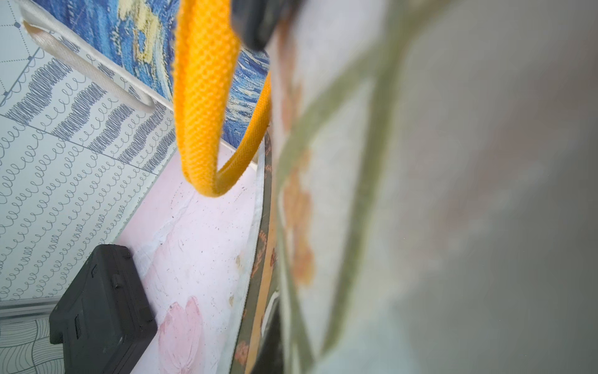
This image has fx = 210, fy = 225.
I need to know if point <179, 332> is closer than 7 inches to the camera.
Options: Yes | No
No
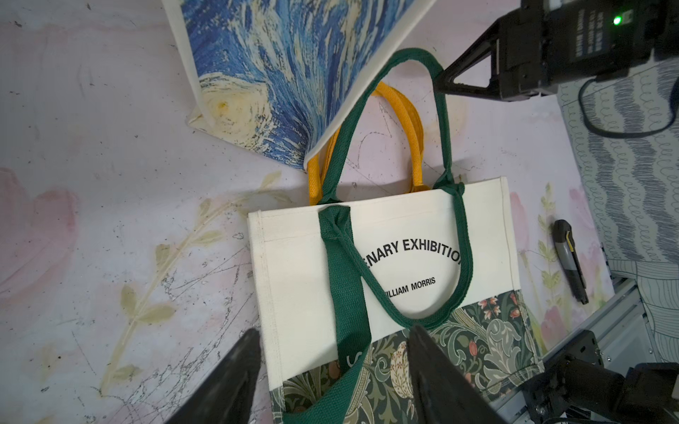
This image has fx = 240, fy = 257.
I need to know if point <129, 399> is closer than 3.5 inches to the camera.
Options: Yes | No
No
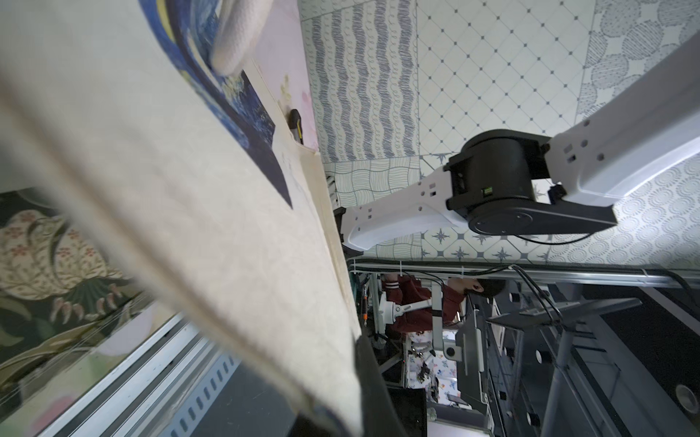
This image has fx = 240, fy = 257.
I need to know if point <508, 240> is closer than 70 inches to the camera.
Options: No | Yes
Yes
